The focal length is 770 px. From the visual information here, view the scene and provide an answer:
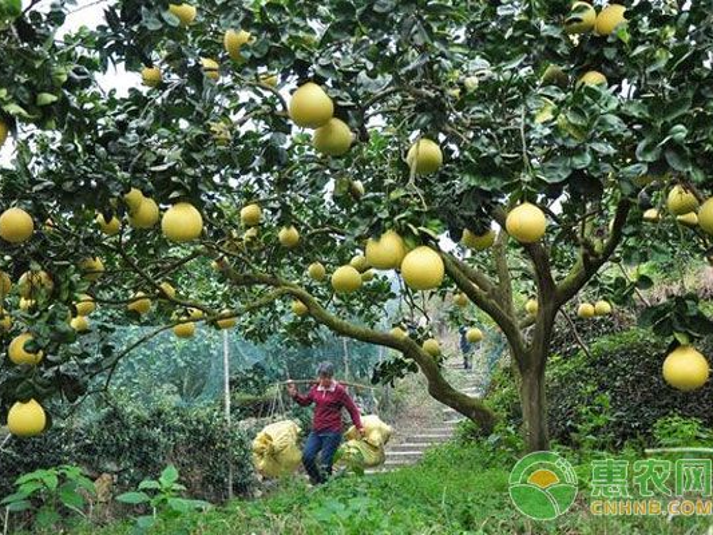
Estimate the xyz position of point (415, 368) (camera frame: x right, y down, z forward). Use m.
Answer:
(0.44, 0.75, 5.71)

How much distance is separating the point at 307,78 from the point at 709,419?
5283 mm

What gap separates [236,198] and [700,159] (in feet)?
10.6

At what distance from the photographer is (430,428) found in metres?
11.8

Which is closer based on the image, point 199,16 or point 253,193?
point 199,16

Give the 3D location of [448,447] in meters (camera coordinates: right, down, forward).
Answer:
(0.95, 1.85, 7.92)

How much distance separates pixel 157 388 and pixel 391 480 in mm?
4623

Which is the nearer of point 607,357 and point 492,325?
point 607,357

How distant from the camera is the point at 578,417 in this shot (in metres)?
6.74

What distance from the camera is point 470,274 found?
487 centimetres

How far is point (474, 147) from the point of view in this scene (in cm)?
231

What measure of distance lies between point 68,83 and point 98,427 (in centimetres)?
504

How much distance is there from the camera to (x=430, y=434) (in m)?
11.0

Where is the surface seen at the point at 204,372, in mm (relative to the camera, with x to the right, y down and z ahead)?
(-1981, 1364, 9975)

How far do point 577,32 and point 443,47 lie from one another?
24.3 inches

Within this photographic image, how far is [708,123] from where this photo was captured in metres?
2.12

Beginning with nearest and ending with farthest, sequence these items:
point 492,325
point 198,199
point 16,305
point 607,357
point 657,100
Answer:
1. point 657,100
2. point 198,199
3. point 16,305
4. point 607,357
5. point 492,325

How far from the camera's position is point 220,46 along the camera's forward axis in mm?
2976

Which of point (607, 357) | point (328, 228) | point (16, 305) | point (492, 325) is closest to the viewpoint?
point (16, 305)

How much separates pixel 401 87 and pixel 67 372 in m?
1.56

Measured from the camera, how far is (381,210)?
7.10 feet

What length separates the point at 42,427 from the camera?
2493 millimetres

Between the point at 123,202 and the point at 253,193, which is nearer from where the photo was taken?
the point at 123,202
